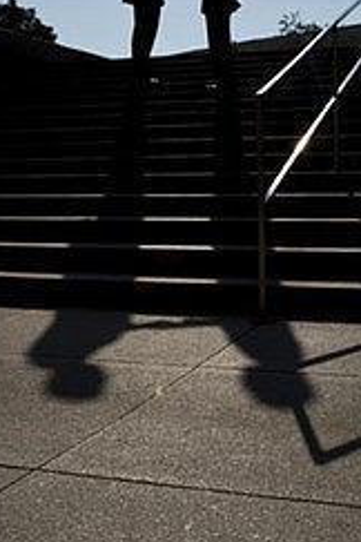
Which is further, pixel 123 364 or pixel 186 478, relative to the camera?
pixel 123 364

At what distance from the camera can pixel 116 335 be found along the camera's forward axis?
5.15 metres

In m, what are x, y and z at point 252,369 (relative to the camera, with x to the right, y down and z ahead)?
(0.35, 0.47, 4.34)

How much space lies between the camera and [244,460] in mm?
3192

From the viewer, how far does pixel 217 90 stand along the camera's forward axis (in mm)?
8039

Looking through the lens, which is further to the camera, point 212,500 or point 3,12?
point 3,12

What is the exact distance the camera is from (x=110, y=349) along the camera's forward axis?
4.85 metres

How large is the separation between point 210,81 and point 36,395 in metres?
7.44

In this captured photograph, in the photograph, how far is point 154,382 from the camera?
419 cm

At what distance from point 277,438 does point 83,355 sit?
1588mm

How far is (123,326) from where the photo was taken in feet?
17.7

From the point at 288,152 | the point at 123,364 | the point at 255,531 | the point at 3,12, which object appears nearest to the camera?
the point at 255,531

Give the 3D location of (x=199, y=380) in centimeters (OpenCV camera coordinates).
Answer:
(9, 50, 419)

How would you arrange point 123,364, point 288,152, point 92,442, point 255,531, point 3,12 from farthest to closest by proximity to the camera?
1. point 3,12
2. point 288,152
3. point 123,364
4. point 92,442
5. point 255,531

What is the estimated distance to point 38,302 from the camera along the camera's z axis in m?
6.15

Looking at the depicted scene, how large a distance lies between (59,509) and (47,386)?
135 cm

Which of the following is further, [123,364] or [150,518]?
[123,364]

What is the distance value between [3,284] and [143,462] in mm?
3313

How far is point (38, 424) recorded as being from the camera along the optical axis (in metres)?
3.62

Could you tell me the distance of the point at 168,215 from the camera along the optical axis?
286 inches

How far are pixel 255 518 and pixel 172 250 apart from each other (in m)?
3.70

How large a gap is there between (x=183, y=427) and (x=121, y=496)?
675 millimetres

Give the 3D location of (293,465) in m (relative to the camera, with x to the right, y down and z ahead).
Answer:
(0.39, 0.66, 3.14)
